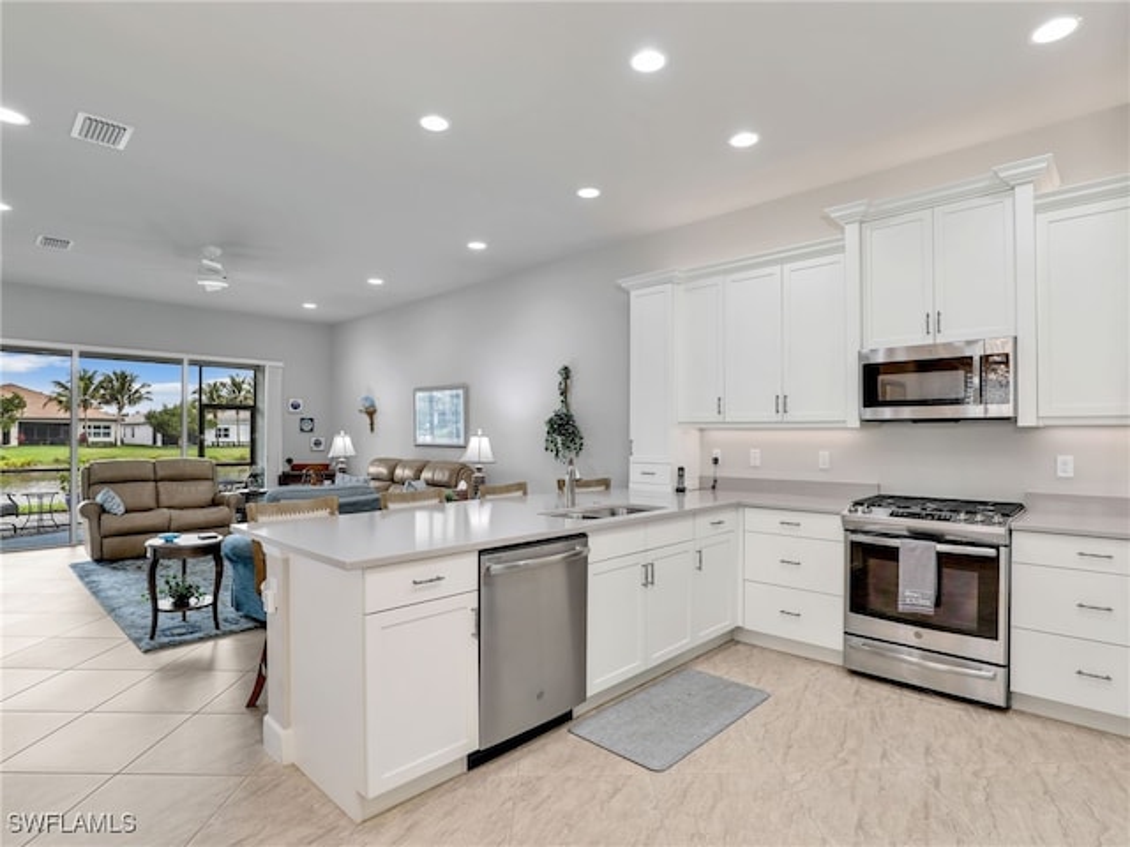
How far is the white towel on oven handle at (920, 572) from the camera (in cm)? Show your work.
Edge pixels: (918, 540), (917, 613)
True span ≈ 37.3 cm
Span in the image = √((918 − 917)² + (613 − 540)²) = 73 px
Focal length ≈ 610 px
Depth = focal length × true span / span in the image = 610 × 37.3 / 73 = 311.7 cm
